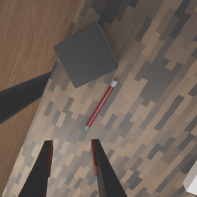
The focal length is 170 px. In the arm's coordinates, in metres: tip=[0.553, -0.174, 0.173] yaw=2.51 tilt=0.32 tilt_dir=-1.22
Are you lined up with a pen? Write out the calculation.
Pen: at (101, 103)
Spot straight below the gripper: (92, 102)
Offset right in the picture ~ 0.015 m
Offset up in the picture ~ 0.001 m
Picture right, in the arm's axes = (cos(yaw), sin(yaw)) = (cos(2.51), sin(2.51)) = (-0.807, 0.590)
Picture up, in the arm's axes = (-sin(yaw), cos(yaw)) = (-0.590, -0.807)
Move = offset right * picture right + offset up * picture up = 0.015 * (-0.807, 0.590) + 0.001 * (-0.590, -0.807) = (-0.013, 0.008) m
Target = tip + move = (0.553, -0.174) + (-0.013, 0.008) = (0.540, -0.166) m
Distance to move = sqrt((-0.013)**2 + 0.008**2) = 0.015 m
Lined up (within 0.02 m)? 0.015 < 0.02, so yes
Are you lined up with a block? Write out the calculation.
Block: at (86, 55)
Spot straight below the gripper: (92, 102)
Offset right in the picture ~ 0.001 m
Offset up in the picture ~ 0.079 m
Picture right, in the arm's axes = (cos(yaw), sin(yaw)) = (cos(2.51), sin(2.51)) = (-0.807, 0.590)
Picture up, in the arm's axes = (-sin(yaw), cos(yaw)) = (-0.590, -0.807)
Move = offset right * picture right + offset up * picture up = 0.001 * (-0.807, 0.590) + 0.079 * (-0.590, -0.807) = (-0.047, -0.063) m
Target = tip + move = (0.553, -0.174) + (-0.047, -0.063) = (0.506, -0.237) m
Distance to move = sqrt((-0.047)**2 + (-0.063)**2) = 0.079 m
Lined up (within 0.02 m)? 0.079 >= 0.02, so no
